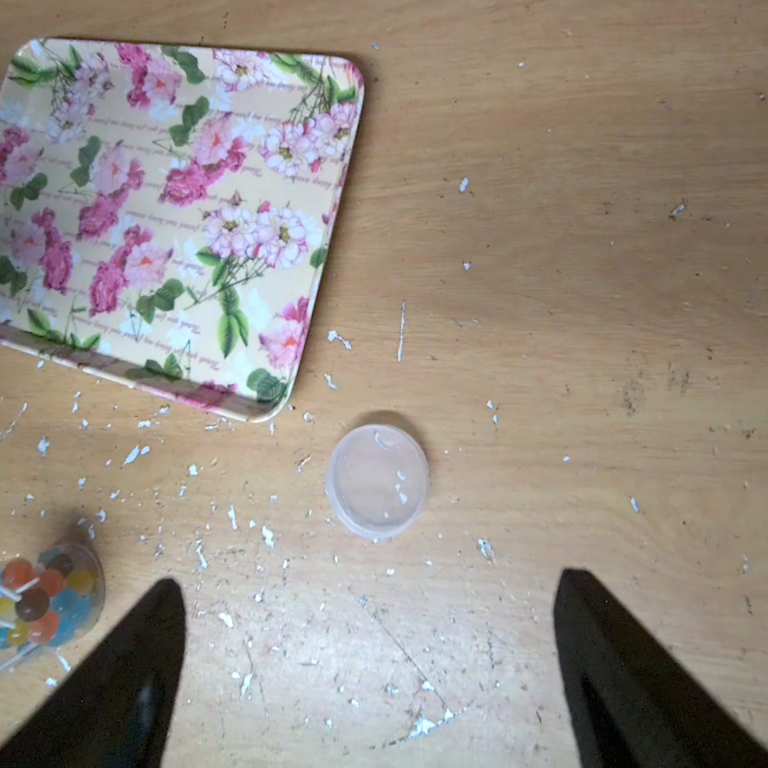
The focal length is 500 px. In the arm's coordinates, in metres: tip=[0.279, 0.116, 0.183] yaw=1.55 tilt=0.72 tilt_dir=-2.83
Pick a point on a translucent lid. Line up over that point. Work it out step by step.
Translucent lid: pixel (379, 460)
Spot straight below the gripper: (455, 494)
Offset right in the image ~ -0.040 m
Offset up in the image ~ 0.015 m
Image right, in the arm's axes = (cos(yaw), sin(yaw)) = (cos(1.55), sin(1.55)) = (0.021, 1.000)
Image up, in the arm's axes = (-sin(yaw), cos(yaw)) = (-1.000, 0.021)
Move = offset right * image right + offset up * image up = -0.040 * (0.021, 1.000) + 0.015 * (-1.000, 0.021) = (-0.016, -0.040) m
Target = tip + move = (0.279, 0.116) + (-0.016, -0.040) = (0.263, 0.076) m
Length of the move = sqrt((-0.016)**2 + (-0.040)**2) = 0.043 m
Lined up to begin with (within 0.02 m)? 0.043 >= 0.02, so no
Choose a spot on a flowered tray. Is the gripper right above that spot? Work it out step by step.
Flowered tray: pixel (137, 256)
Spot straight below the gripper: (455, 494)
Offset right in the image ~ -0.208 m
Offset up in the image ~ 0.137 m
Image right, in the arm's axes = (cos(yaw), sin(yaw)) = (cos(1.55), sin(1.55)) = (0.021, 1.000)
Image up, in the arm's axes = (-sin(yaw), cos(yaw)) = (-1.000, 0.021)
Move = offset right * image right + offset up * image up = -0.208 * (0.021, 1.000) + 0.137 * (-1.000, 0.021) = (-0.141, -0.205) m
Target = tip + move = (0.279, 0.116) + (-0.141, -0.205) = (0.138, -0.089) m
Length of the move = sqrt((-0.141)**2 + (-0.205)**2) = 0.249 m
Lined up (within 0.02 m)? 0.249 >= 0.02, so no
